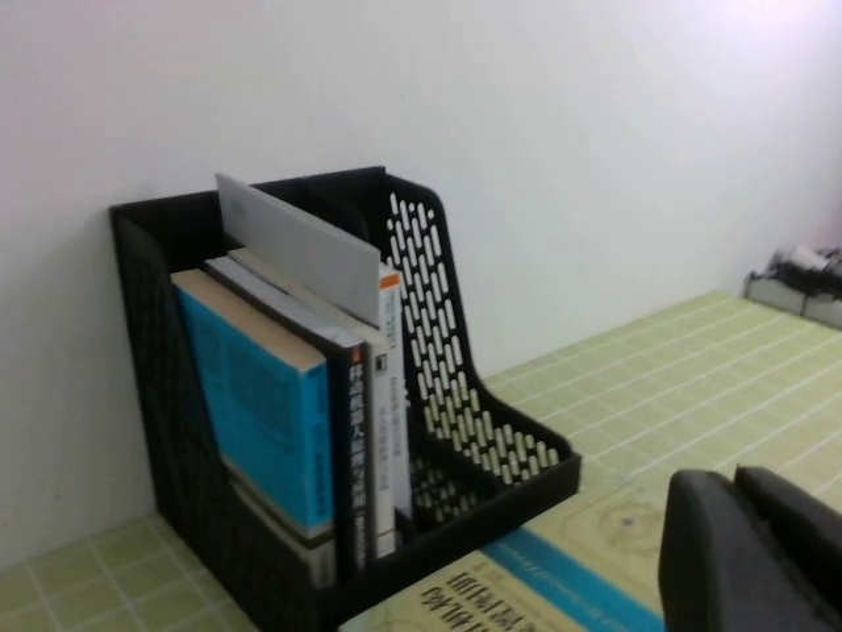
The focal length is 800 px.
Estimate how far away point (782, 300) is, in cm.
112.1
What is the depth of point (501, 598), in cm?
51.1
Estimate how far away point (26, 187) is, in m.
0.538
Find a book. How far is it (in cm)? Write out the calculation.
Position in the image: (261, 375)
Opposite edges: (243, 301), (309, 541)
Span in the image = √((309 - 243)² + (541 - 301)²) = 249 px
True span ≈ 15.0 cm
Depth = focal length · true span / span in the image = 800 · 15.0 / 249 = 48.2 cm
